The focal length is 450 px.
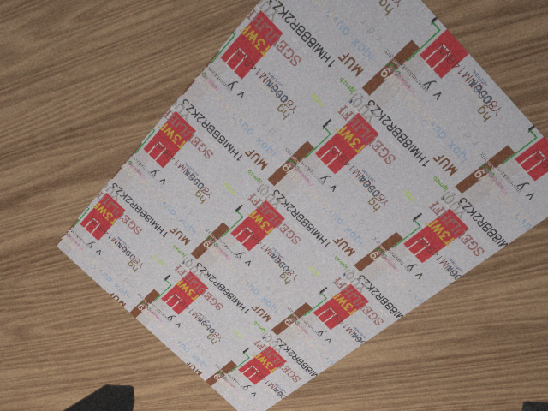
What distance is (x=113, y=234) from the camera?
0.335 m

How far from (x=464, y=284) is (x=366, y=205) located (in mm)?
83

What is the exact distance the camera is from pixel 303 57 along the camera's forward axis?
0.876ft

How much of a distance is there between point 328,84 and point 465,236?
128mm

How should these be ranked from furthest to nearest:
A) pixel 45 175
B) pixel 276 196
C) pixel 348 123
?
pixel 45 175, pixel 276 196, pixel 348 123

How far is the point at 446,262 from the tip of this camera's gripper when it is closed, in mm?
215

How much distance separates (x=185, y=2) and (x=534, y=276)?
0.274 m

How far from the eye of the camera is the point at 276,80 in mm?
274

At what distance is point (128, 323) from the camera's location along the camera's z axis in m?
0.361

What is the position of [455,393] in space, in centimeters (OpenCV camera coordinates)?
(13.0, 13.5, 32.5)

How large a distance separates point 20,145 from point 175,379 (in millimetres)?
217

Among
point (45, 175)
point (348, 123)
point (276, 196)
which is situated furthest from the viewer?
point (45, 175)

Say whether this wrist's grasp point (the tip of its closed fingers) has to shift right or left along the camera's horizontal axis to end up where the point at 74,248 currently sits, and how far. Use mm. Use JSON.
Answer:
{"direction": "left", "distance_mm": 165}

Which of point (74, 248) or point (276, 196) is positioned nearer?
point (276, 196)

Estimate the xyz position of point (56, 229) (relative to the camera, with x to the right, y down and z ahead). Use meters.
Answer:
(-0.165, 0.018, 0.343)

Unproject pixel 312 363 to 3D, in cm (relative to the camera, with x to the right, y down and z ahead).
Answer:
(2.9, 11.9, 34.0)

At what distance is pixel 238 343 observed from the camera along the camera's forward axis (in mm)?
347

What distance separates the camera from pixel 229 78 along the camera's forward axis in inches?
11.00

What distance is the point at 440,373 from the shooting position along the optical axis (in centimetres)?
32.2

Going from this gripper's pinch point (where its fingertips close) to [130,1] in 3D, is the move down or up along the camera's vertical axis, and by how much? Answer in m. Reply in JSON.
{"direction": "up", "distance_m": 0.169}

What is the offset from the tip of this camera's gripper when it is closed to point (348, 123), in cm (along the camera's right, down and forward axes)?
(3.3, -9.5, 17.2)

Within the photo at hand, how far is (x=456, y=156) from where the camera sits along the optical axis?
0.269 meters

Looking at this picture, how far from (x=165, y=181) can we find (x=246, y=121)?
0.237 feet

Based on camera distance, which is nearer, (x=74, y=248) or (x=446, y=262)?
(x=446, y=262)

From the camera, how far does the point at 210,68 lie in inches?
11.01

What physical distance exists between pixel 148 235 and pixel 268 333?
11.4cm
